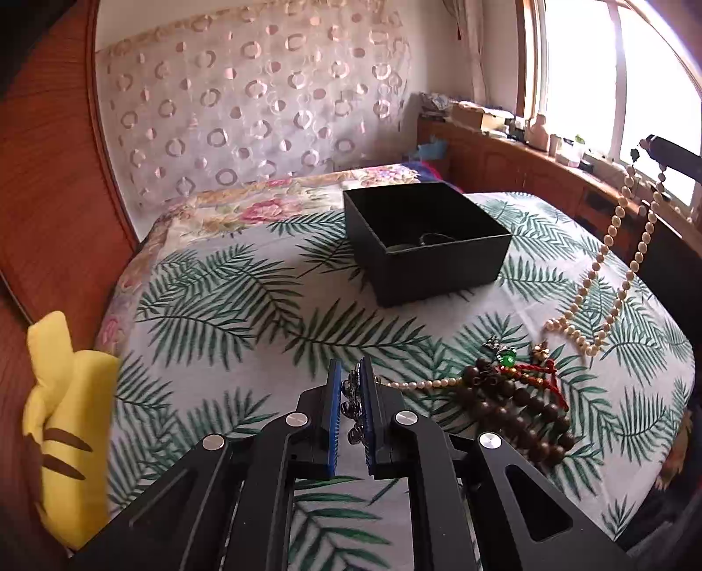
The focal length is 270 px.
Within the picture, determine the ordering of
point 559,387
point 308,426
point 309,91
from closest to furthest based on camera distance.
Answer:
point 308,426 < point 559,387 < point 309,91

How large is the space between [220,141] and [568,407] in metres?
2.16

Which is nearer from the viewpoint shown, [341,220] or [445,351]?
[445,351]

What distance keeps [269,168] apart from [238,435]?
207.0 cm

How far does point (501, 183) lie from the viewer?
4.514 feet

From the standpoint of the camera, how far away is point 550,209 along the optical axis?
38.9 cm

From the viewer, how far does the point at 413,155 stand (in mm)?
1737

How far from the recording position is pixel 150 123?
1206 millimetres

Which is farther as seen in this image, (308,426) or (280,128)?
(280,128)

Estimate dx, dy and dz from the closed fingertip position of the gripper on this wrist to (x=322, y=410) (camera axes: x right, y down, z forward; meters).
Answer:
(-0.009, 0.002, -0.046)

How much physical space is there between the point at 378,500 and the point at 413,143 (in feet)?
8.01

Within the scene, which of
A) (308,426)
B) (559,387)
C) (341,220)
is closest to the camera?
(308,426)

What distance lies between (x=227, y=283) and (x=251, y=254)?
0.177 ft

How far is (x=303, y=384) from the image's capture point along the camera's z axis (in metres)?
0.18

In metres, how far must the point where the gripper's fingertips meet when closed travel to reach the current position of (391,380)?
0.06

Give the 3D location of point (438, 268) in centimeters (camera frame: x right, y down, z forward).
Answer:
(7.2, -2.5, 21.3)

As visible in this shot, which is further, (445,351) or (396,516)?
(445,351)

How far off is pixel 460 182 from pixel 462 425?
195.9cm

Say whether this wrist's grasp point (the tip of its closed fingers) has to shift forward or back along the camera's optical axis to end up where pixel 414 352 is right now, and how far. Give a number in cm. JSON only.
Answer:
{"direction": "forward", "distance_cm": 6.6}

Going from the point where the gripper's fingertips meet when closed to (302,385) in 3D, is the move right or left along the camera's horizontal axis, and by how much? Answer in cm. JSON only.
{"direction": "left", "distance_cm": 3.3}

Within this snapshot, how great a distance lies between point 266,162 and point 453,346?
6.711 feet

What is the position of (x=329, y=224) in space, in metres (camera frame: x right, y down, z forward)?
(-0.028, -0.097, 0.340)

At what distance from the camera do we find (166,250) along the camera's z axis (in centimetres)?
78.6

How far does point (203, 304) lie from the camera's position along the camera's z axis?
243 millimetres

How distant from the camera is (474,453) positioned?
0.06m

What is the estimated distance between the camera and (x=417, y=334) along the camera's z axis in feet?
0.68

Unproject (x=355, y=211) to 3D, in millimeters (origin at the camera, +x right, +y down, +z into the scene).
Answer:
(4, -81, 242)
